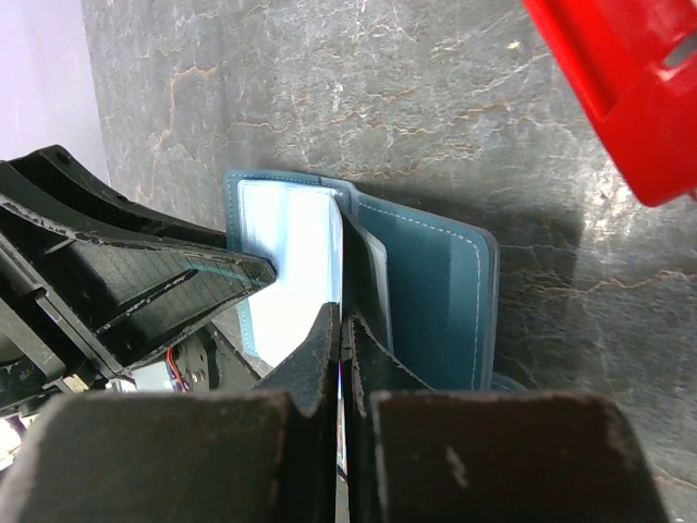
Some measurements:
[INFO] the surface at [362, 271] depth value: 150 millimeters
[INFO] camera range to the surface at [74, 82]: 524 millimeters
[INFO] farther from viewpoint the surface at [342, 185] vs the surface at [609, 385]: the surface at [342, 185]
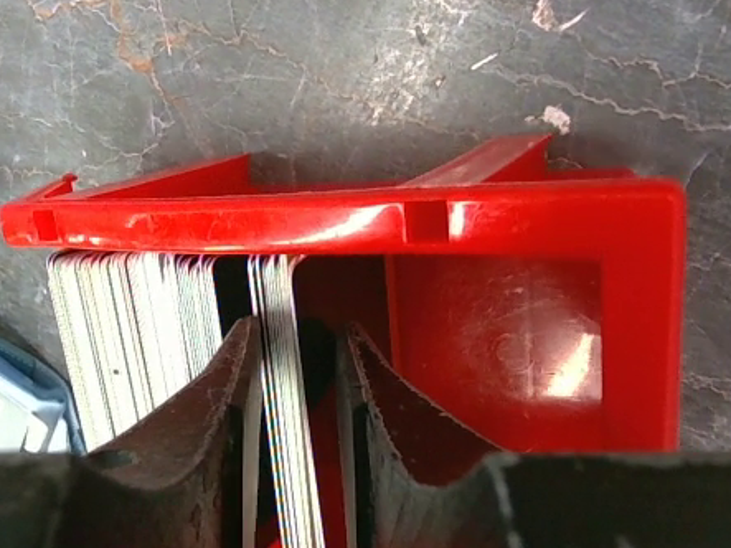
[INFO] the surface at [596, 151] depth value: 164 millimeters
[INFO] camera range to the surface at [241, 321]: 141 millimeters
[INFO] farther from viewpoint the surface at [170, 63] vs the surface at [476, 481]: the surface at [170, 63]
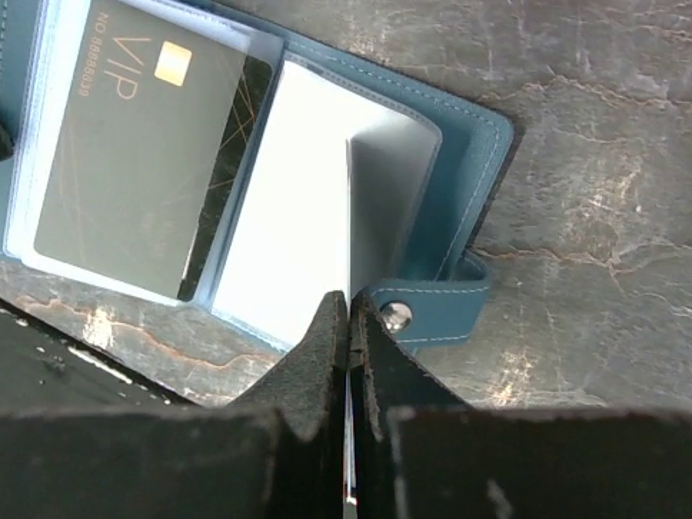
[INFO] the surface at [252, 436] depth value: 34 millimeters
[INFO] camera range to the surface at [293, 411]: 78 millimeters
